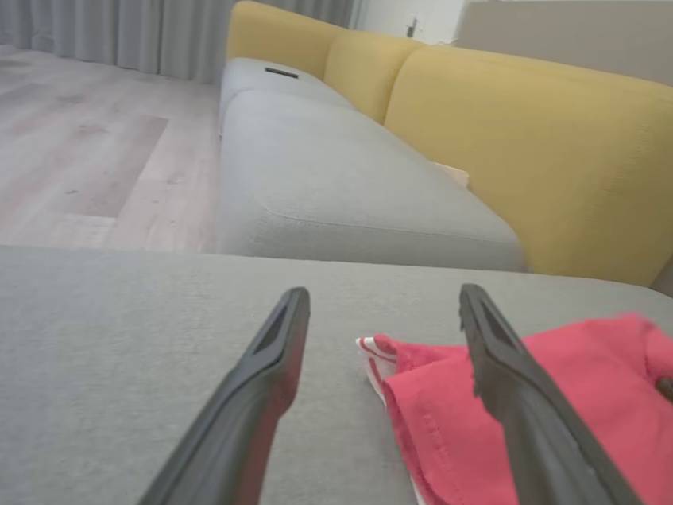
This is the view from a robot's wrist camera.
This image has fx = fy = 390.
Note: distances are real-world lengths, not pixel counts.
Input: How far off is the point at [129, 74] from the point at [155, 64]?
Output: 1.1 feet
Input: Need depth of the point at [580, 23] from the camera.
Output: 3.5 feet
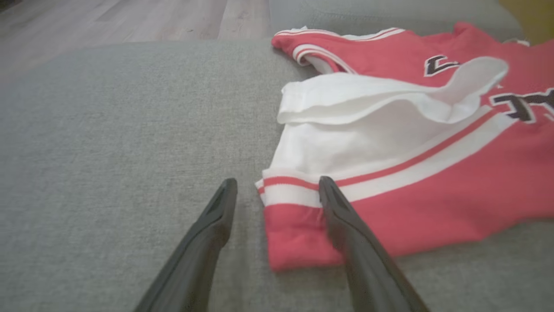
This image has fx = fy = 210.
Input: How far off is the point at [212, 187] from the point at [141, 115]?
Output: 0.3 feet
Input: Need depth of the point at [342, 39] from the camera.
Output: 0.7 feet
